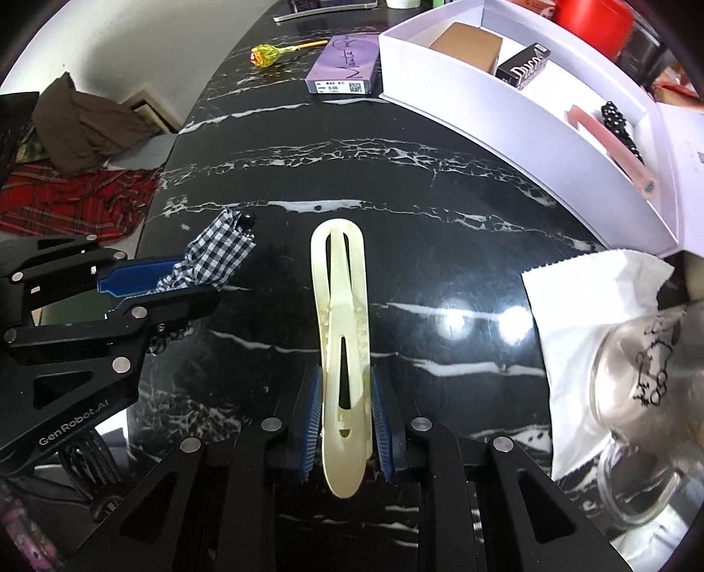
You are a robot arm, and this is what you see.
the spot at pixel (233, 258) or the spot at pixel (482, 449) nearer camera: The spot at pixel (482, 449).
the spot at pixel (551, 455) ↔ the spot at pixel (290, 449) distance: 0.156 meters.
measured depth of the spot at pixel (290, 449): 0.068 meters.
